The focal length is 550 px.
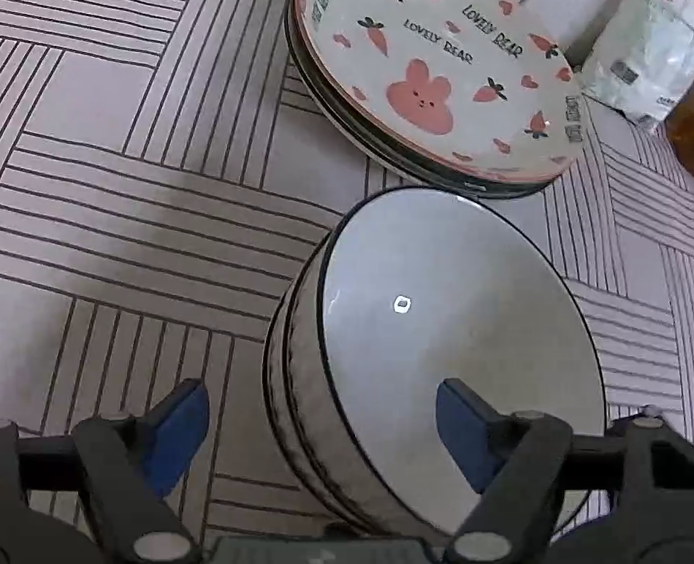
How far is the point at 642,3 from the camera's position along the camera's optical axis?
0.336 metres

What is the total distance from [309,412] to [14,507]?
0.092 meters

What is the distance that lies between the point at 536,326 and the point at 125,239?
16.6 centimetres

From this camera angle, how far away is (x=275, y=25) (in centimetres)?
29.2

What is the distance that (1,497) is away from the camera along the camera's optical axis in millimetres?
62

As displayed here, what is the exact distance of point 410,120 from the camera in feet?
0.928

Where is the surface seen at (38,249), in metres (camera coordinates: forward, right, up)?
(0.196, -0.123, 0.012)

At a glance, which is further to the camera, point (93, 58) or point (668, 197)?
point (668, 197)

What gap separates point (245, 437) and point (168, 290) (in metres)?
0.066

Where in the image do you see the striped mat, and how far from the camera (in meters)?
[19, 191], 0.199 meters

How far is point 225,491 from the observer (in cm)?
19.5

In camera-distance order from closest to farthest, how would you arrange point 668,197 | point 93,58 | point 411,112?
point 93,58, point 411,112, point 668,197

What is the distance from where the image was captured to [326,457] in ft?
0.466

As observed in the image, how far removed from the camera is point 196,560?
0.193ft

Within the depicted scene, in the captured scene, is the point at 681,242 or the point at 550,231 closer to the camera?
the point at 550,231

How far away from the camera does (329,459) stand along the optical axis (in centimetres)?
14.2

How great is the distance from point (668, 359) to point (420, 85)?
0.242m

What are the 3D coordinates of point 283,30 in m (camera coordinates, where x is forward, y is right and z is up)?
(0.293, -0.035, 0.145)
